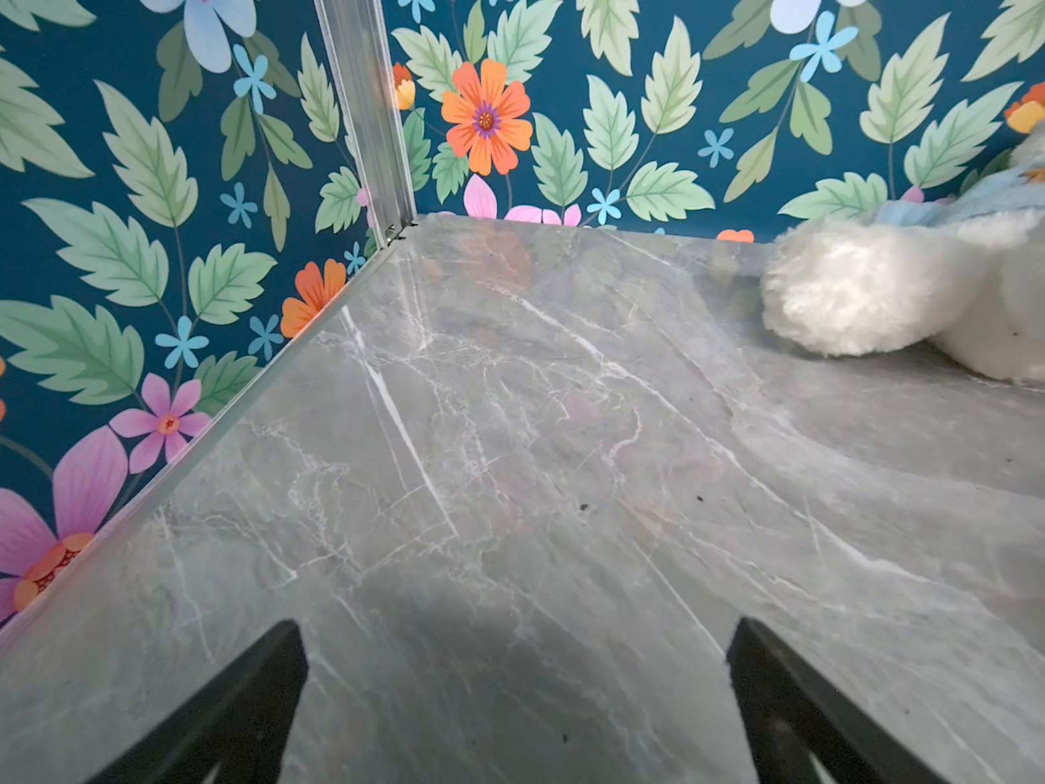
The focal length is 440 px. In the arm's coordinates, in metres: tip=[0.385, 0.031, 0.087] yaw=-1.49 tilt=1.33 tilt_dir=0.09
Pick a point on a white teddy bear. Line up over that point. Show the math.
White teddy bear: at (1027, 273)
Spot straight below the gripper: (532, 743)
Error right in the image ≈ 0.224 m
Error up in the image ≈ 0.141 m
Image right, in the arm's axes = (cos(yaw), sin(yaw)) = (cos(-1.49), sin(-1.49)) = (0.081, -0.997)
Image up, in the arm's axes = (-sin(yaw), cos(yaw)) = (0.997, 0.081)
Move = error right * image right + error up * image up = 0.224 * (0.081, -0.997) + 0.141 * (0.997, 0.081) = (0.159, -0.212) m
Target = tip + move = (0.385, 0.031) + (0.159, -0.212) = (0.544, -0.181) m
Distance to move = sqrt(0.159^2 + (-0.212)^2) = 0.265 m
Lined up already (within 0.02 m)? 0.265 >= 0.02, so no
